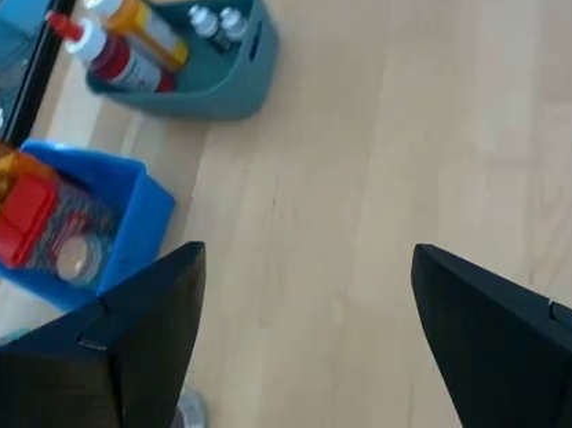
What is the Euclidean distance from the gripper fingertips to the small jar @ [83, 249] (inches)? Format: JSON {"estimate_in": 9.7}
